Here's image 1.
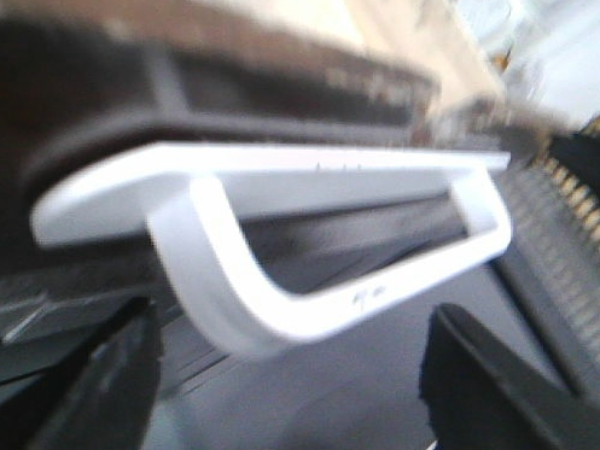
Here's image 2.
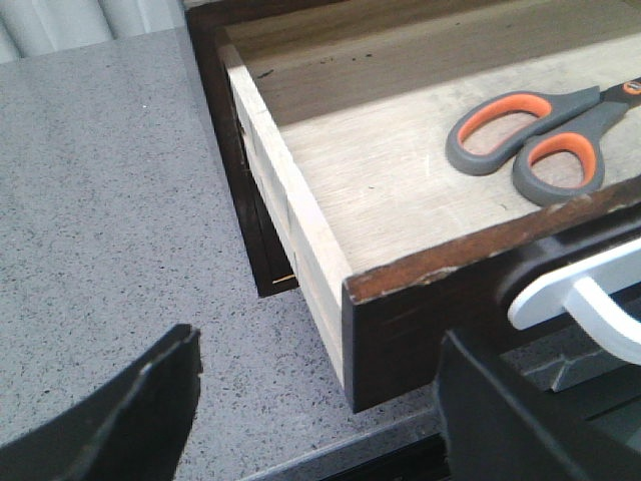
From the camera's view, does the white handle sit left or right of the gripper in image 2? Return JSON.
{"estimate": "right"}
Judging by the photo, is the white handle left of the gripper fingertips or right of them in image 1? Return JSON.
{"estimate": "left"}
